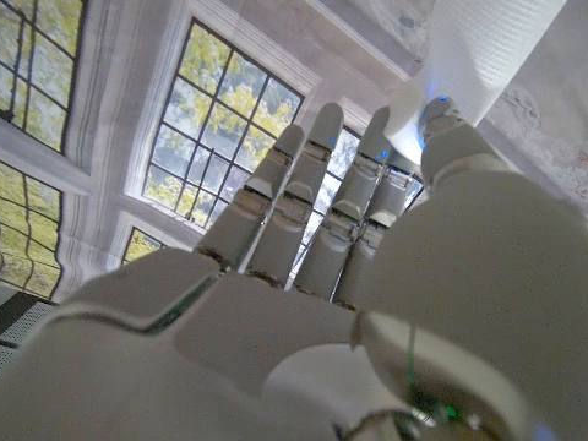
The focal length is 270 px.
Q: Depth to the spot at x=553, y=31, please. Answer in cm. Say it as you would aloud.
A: thirty-six centimetres
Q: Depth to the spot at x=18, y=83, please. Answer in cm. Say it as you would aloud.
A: forty-three centimetres
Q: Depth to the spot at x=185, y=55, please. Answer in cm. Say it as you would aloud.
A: thirty-nine centimetres
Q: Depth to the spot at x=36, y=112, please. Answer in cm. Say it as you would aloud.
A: forty-four centimetres
